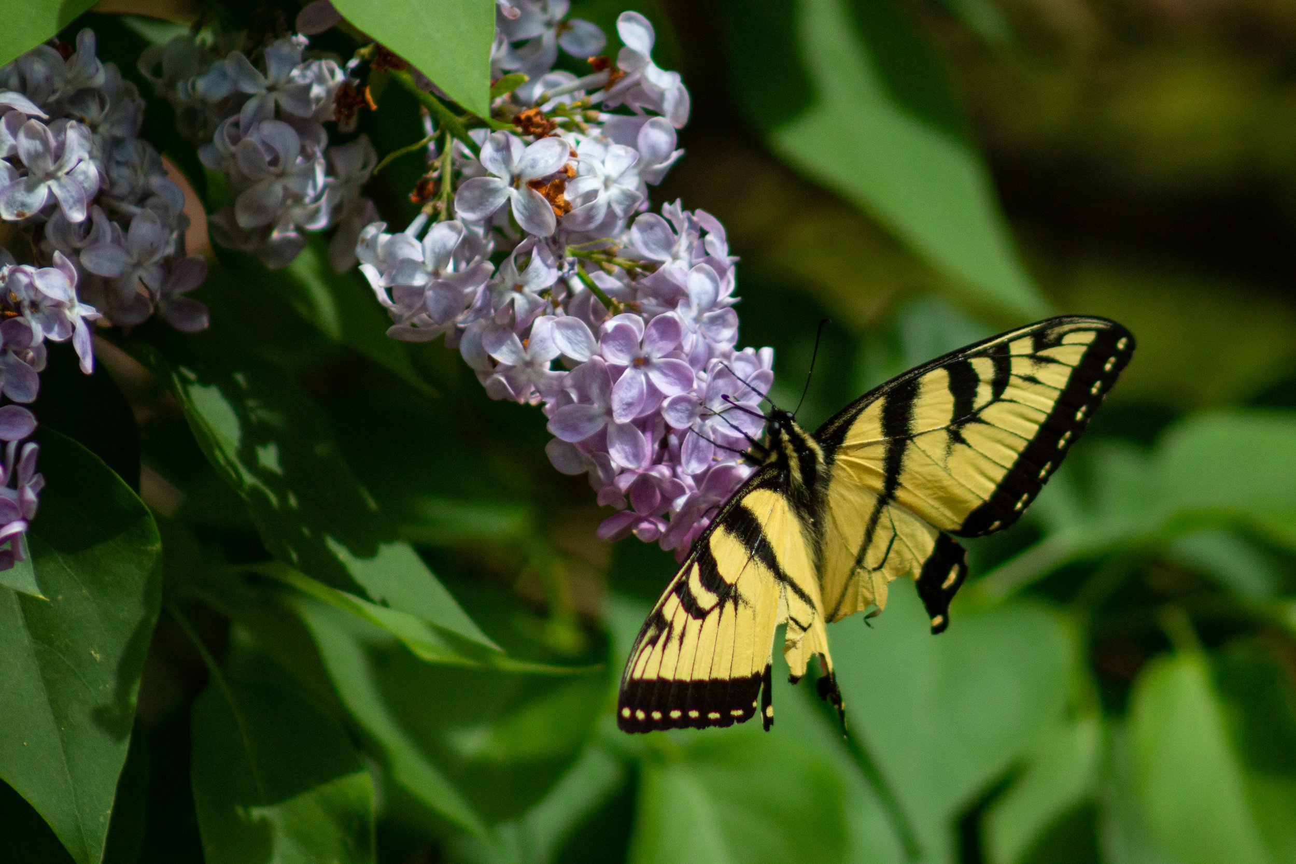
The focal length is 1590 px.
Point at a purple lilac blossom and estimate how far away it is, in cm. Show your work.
Position in the image: (271, 140)
Opposite edges: (185, 34), (346, 267)
Size in the image = √((346 - 185)² + (267 - 34)²) = 283 px
Real size ≈ 3.8 cm
Depth = focal length × real size / size in the image = 1590 × 3.8 / 283 = 21.3 cm
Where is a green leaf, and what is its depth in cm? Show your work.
Position in the image: (299, 482)
Opposite edges: (178, 350), (486, 645)
Size in the image = √((486 - 178)² + (645 - 350)²) = 426 px
Real size ≈ 6.0 cm
Depth = focal length × real size / size in the image = 1590 × 6.0 / 426 = 22.4 cm
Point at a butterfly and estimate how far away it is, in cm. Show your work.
Position in the image: (862, 518)
Opposite edges: (617, 712), (1118, 324)
Size in the image = √((1118 - 617)² + (712 - 324)²) = 634 px
Real size ≈ 10.0 cm
Depth = focal length × real size / size in the image = 1590 × 10.0 / 634 = 25.1 cm
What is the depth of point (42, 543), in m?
0.207
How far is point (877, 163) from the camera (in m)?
0.323
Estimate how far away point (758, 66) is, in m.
0.321
